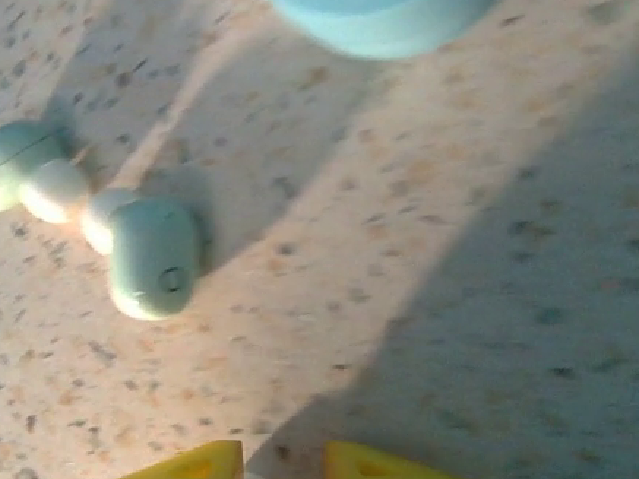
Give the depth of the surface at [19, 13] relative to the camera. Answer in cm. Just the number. 12.1
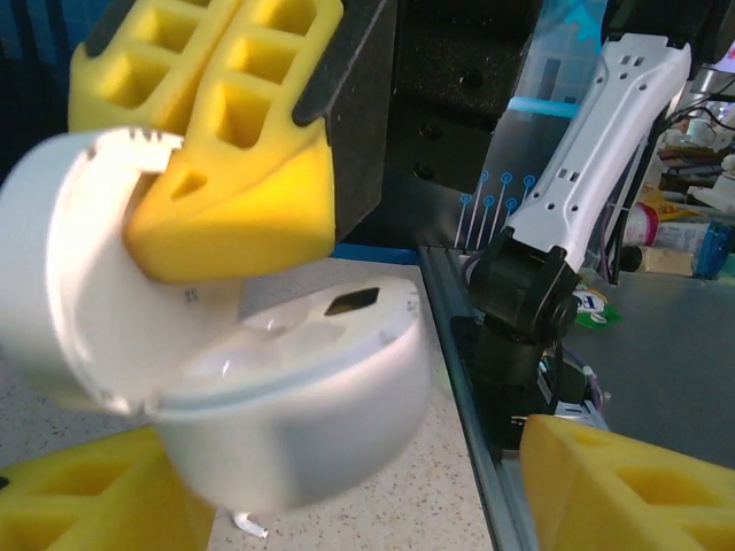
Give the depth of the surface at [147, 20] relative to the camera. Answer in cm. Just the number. 8.3
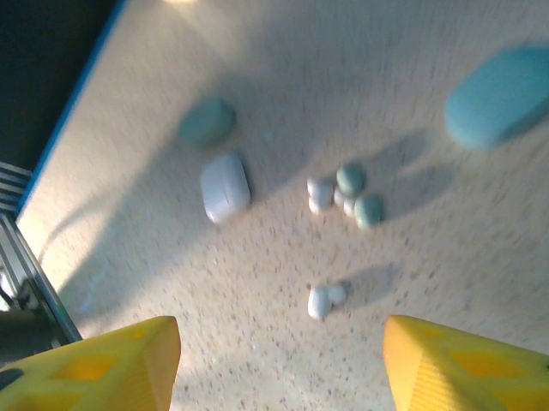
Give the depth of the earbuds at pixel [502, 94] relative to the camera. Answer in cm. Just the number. 17.6
